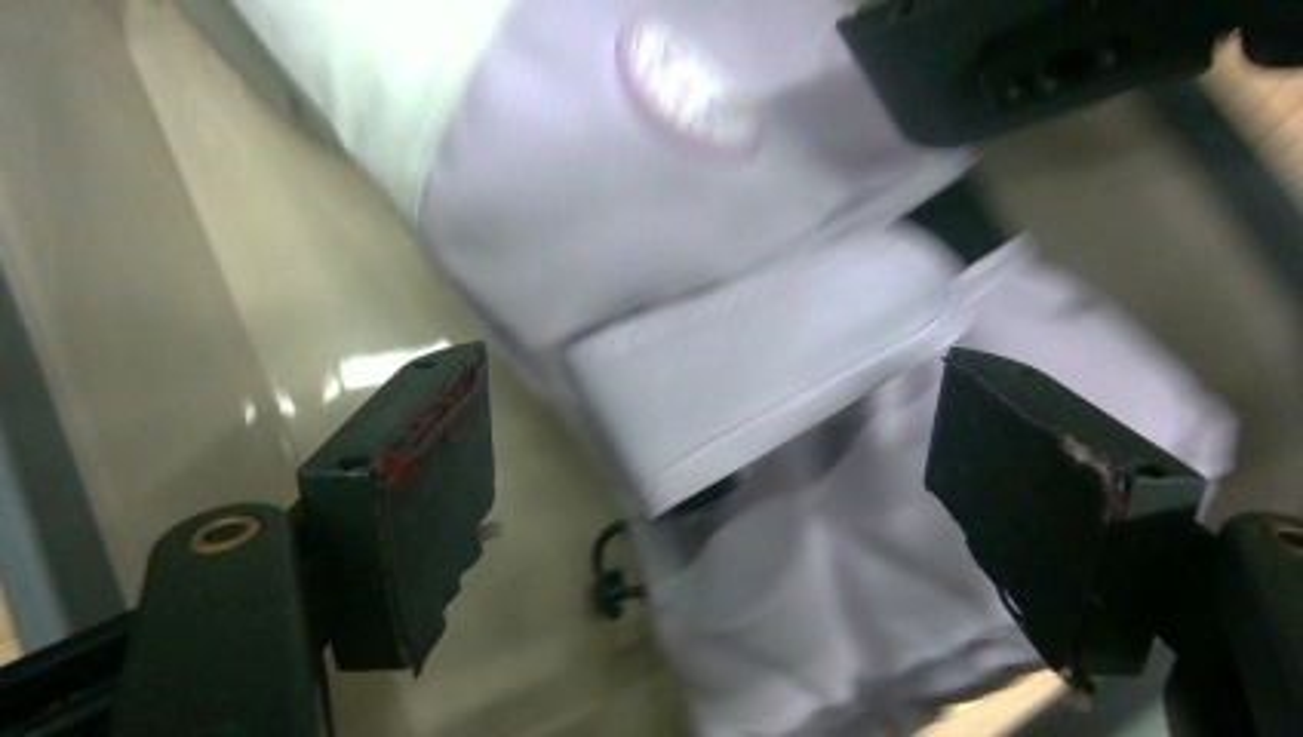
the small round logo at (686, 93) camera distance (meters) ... 0.097
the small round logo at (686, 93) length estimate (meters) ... 0.024
